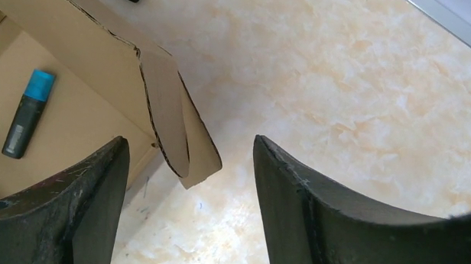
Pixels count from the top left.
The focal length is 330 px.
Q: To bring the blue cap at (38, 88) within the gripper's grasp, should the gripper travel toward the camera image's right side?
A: no
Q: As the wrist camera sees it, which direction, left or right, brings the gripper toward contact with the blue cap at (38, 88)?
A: left
